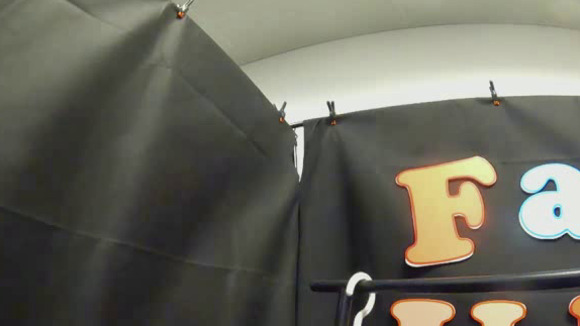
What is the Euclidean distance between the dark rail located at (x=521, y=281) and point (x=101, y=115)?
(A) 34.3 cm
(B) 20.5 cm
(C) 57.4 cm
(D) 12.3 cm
C

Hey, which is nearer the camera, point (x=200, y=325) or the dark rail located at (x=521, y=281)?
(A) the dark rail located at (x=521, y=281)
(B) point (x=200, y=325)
A

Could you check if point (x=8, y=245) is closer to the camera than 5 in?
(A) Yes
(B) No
B

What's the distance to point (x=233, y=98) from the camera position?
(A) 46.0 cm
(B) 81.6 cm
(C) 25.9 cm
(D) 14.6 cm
B

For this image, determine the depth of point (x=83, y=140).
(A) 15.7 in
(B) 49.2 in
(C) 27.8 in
A

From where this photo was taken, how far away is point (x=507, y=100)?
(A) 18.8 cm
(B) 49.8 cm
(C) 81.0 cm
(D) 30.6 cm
C

